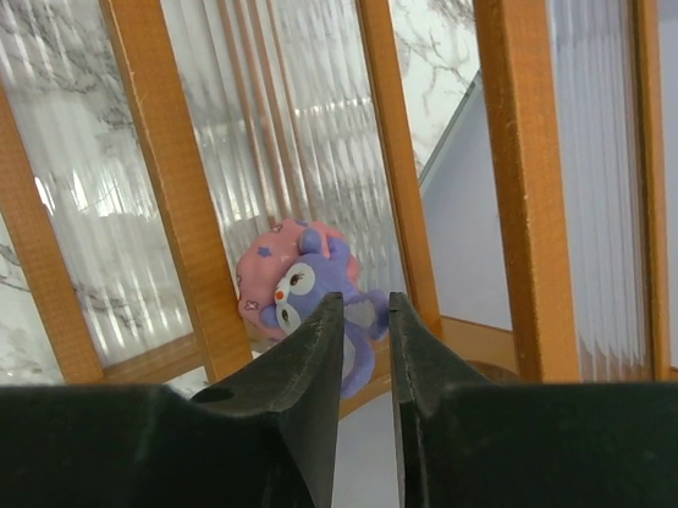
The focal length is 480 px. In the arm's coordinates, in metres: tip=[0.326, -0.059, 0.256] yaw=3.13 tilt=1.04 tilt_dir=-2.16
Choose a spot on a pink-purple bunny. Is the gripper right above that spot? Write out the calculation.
Pink-purple bunny: pixel (286, 280)
Spot straight below the gripper: (275, 284)
Error right in the picture ~ 0.003 m
Error up in the picture ~ 0.002 m
Picture right, in the arm's axes = (cos(yaw), sin(yaw)) = (cos(3.13), sin(3.13)) = (-1.000, 0.012)
Picture up, in the arm's axes = (-sin(yaw), cos(yaw)) = (-0.012, -1.000)
Move = error right * picture right + error up * picture up = 0.003 * (-1.000, 0.012) + 0.002 * (-0.012, -1.000) = (-0.003, -0.002) m
Goal = tip + move = (0.326, -0.059) + (-0.003, -0.002) = (0.323, -0.061) m
Length of the move = sqrt((-0.003)**2 + (-0.002)**2) = 0.004 m
Lined up (within 0.02 m)? 0.004 < 0.02, so yes
